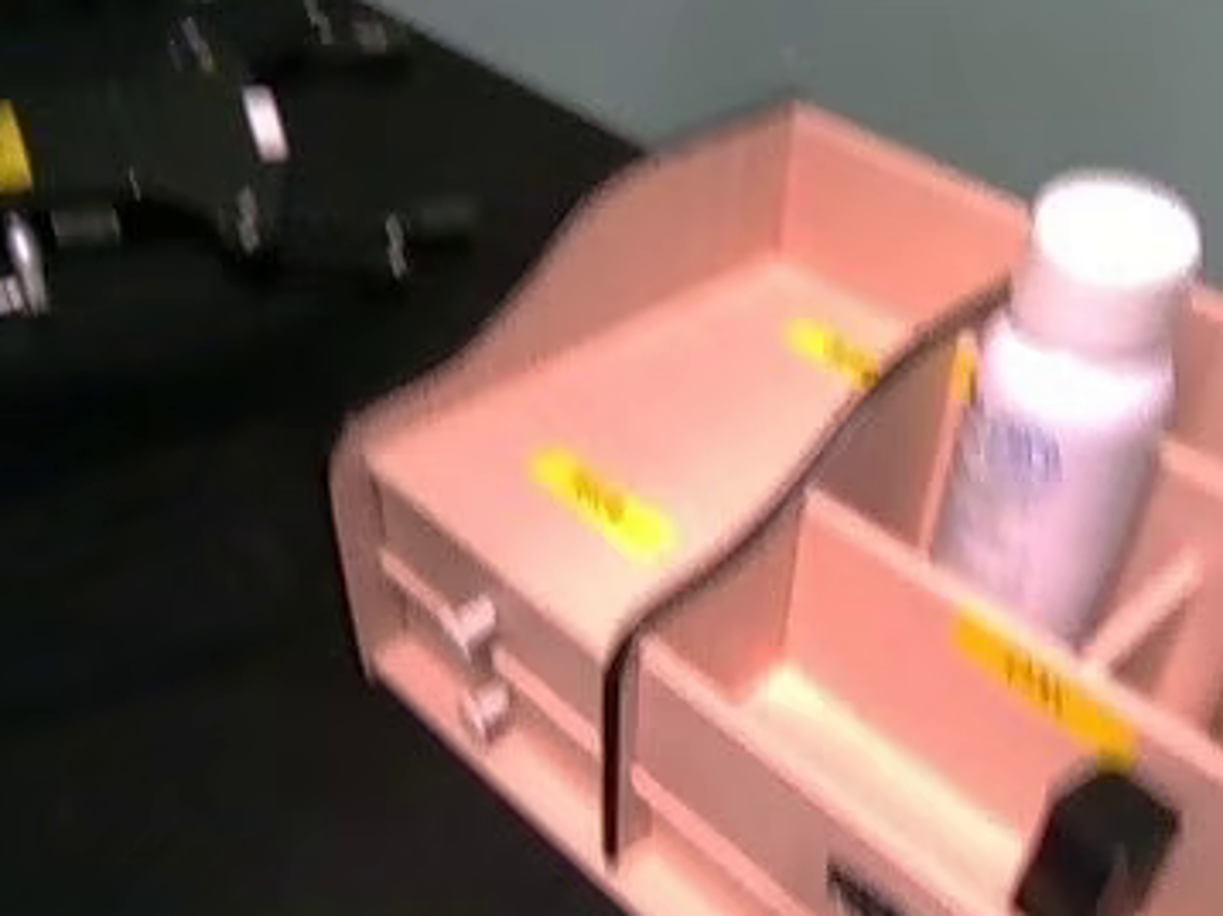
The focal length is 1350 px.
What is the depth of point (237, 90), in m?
0.405
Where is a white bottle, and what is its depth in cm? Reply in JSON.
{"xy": [1050, 476], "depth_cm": 29.4}
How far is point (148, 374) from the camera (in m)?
0.535
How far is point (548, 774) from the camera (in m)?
0.389
